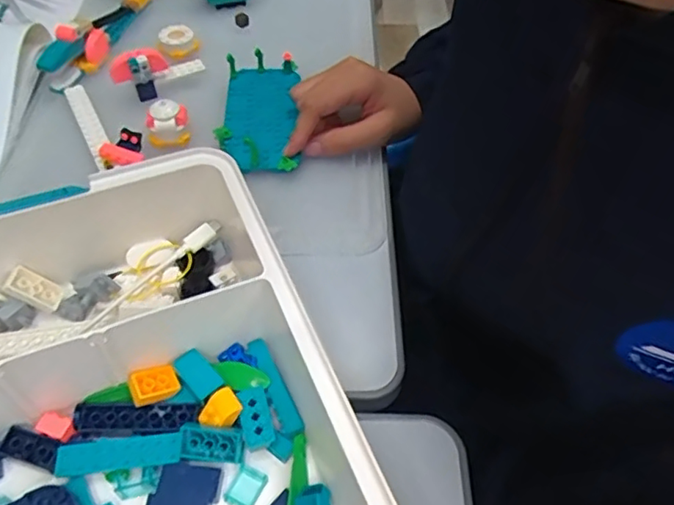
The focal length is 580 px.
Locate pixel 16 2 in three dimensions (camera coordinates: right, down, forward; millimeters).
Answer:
(-327, -255, 597)

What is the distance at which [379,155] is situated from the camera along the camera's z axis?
0.471m

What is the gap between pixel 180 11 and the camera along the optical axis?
0.597 m

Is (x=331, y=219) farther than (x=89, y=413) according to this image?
Yes

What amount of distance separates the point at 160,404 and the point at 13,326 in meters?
0.111

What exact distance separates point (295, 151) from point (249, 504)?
257mm

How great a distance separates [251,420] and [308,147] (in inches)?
8.74

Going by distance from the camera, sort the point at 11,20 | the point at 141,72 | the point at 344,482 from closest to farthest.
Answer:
1. the point at 344,482
2. the point at 141,72
3. the point at 11,20

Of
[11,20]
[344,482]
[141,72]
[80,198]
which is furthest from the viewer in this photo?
[11,20]

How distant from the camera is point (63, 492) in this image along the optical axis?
29.5cm

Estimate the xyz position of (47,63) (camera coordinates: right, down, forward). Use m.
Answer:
(-0.238, -0.156, 0.481)

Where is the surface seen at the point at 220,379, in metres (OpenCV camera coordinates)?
(-0.067, 0.073, 0.338)

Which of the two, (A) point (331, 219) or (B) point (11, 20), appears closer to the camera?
(A) point (331, 219)

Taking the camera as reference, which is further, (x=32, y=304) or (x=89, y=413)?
(x=32, y=304)

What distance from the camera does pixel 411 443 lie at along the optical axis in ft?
1.086

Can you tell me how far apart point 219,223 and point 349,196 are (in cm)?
10.6

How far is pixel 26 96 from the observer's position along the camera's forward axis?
493mm

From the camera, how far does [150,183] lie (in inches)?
14.24

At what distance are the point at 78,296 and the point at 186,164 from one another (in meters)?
0.107

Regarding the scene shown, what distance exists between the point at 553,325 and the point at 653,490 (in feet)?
0.416

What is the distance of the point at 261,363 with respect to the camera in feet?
1.134

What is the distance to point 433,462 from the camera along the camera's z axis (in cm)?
32.7

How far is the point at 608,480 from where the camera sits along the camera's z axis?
0.340 meters
